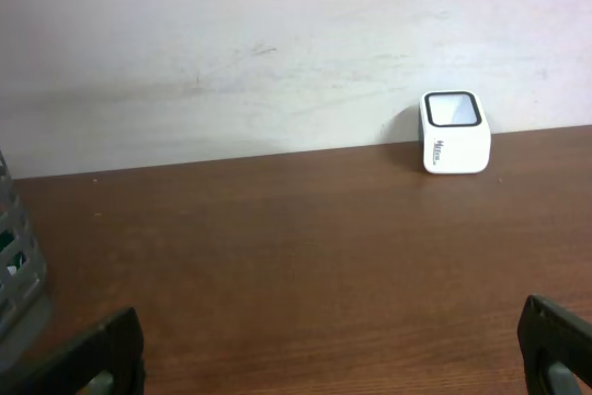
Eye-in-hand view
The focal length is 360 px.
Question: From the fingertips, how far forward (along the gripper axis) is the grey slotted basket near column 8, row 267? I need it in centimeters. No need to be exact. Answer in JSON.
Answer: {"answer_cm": 16}

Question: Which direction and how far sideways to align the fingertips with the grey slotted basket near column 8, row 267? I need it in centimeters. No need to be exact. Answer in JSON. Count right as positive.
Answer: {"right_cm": -25}

